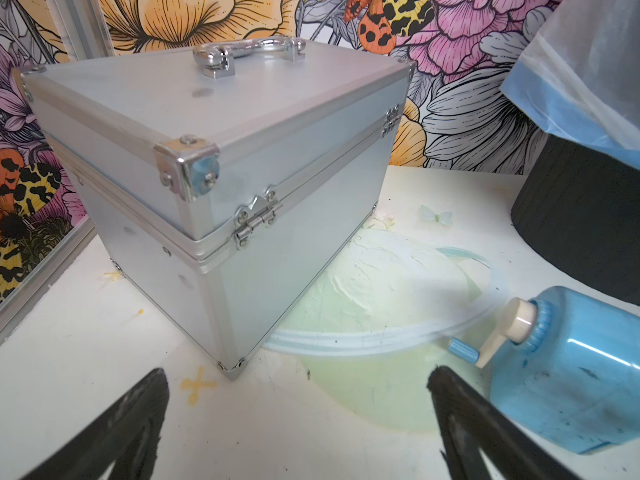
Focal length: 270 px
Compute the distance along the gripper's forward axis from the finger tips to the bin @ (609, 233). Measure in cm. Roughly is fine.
approximately 16 cm
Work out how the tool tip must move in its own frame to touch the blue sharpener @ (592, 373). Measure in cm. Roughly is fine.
15 cm right, 4 cm down, 3 cm forward
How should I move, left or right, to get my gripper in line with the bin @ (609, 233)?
right
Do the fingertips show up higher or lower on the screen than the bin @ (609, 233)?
lower
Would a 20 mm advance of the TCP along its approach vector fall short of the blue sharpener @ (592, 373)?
yes
